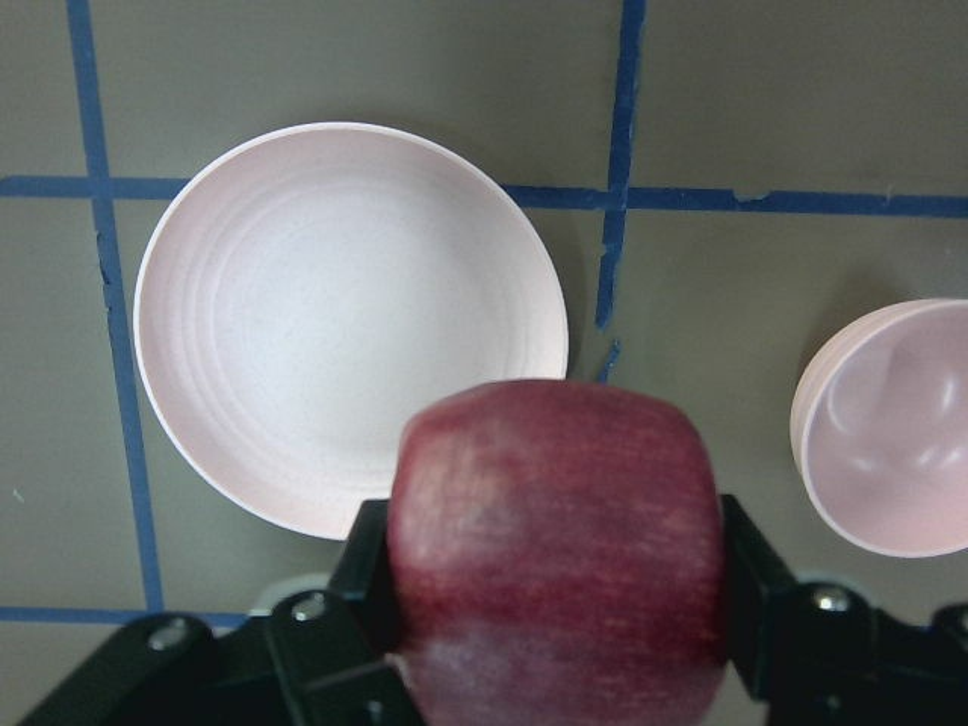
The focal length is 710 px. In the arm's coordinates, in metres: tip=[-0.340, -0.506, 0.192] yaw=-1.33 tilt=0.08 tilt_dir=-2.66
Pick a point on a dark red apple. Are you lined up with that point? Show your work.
Dark red apple: pixel (555, 530)
Spot straight below the gripper: (547, 532)
Error right in the image ≈ -0.001 m
Error up in the image ≈ 0.019 m
Image right, in the arm's axes = (cos(yaw), sin(yaw)) = (cos(-1.33), sin(-1.33)) = (0.238, -0.971)
Image up, in the arm's axes = (-sin(yaw), cos(yaw)) = (0.971, 0.238)
Move = error right · image right + error up · image up = -0.001 · (0.238, -0.971) + 0.019 · (0.971, 0.238) = (0.018, 0.005) m
New position = tip + move = (-0.340, -0.506) + (0.018, 0.005) = (-0.322, -0.501) m
Distance to move = √(0.018² + 0.005²) = 0.019 m
Lined up (within 0.02 m)? 0.019 < 0.02, so yes
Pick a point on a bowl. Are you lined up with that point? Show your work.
Bowl: pixel (341, 276)
Spot straight below the gripper: (547, 532)
Error right in the image ≈ -0.084 m
Error up in the image ≈ 0.027 m
Image right, in the arm's axes = (cos(yaw), sin(yaw)) = (cos(-1.33), sin(-1.33)) = (0.238, -0.971)
Image up, in the arm's axes = (-sin(yaw), cos(yaw)) = (0.971, 0.238)
Move = error right · image right + error up · image up = -0.084 · (0.238, -0.971) + 0.027 · (0.971, 0.238) = (0.006, 0.088) m
New position = tip + move = (-0.340, -0.506) + (0.006, 0.088) = (-0.334, -0.418) m
Distance to move = √(0.006² + 0.088²) = 0.088 m
Lined up (within 0.02 m)? 0.088 ≥ 0.02, so no
